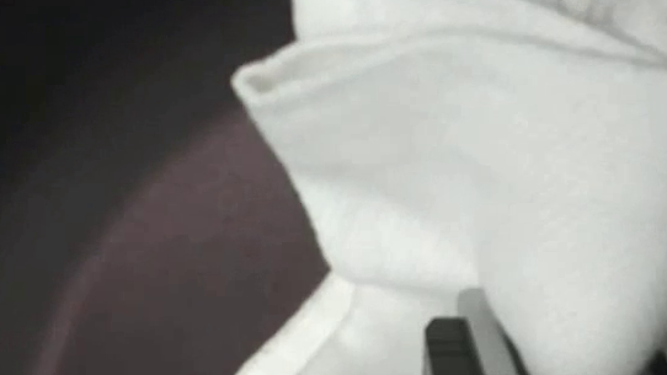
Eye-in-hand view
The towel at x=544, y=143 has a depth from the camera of 6 inches.
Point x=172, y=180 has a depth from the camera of 9 inches.
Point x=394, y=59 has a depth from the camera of 6 inches.
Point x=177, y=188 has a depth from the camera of 9 inches.
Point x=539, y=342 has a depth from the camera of 5 inches.
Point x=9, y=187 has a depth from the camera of 9 inches.
